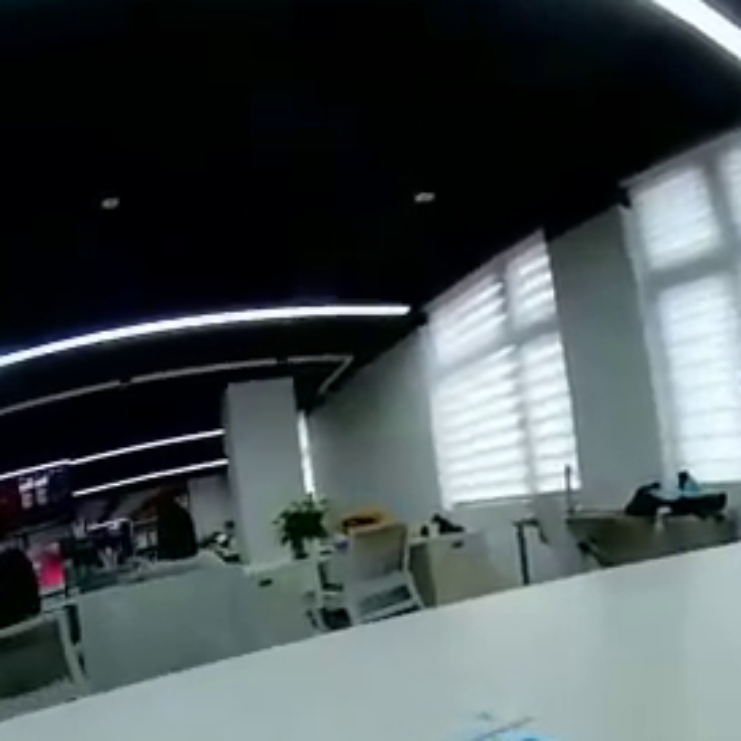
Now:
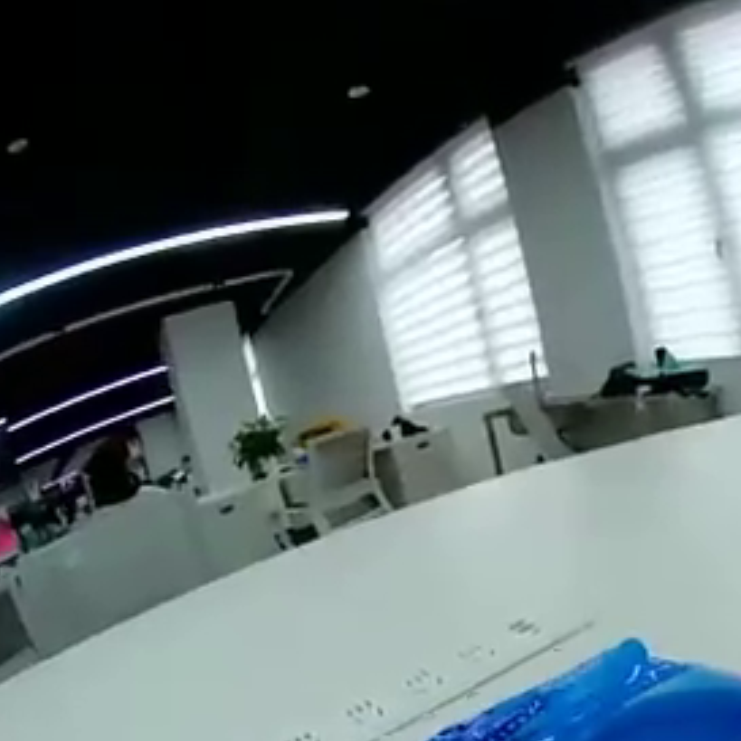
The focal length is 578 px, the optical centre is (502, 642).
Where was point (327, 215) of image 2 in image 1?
[388, 309]
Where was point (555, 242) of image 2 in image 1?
[596, 359]
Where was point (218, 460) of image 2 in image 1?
[262, 532]
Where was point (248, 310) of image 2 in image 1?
[306, 389]
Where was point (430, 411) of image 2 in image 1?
[468, 511]
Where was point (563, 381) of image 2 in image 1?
[593, 495]
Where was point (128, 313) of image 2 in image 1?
[194, 375]
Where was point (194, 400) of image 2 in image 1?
[245, 468]
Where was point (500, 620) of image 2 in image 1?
[473, 711]
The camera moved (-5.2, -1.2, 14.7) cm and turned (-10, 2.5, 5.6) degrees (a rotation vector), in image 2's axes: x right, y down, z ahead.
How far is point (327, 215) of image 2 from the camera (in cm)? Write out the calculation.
In image 1: (388, 309)
Lens distortion: too large to triangulate
Estimated depth ≈ 359.8 cm
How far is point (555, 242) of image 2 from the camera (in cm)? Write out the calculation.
In image 1: (596, 359)
Lens distortion: too large to triangulate
Estimated depth ≈ 257.6 cm
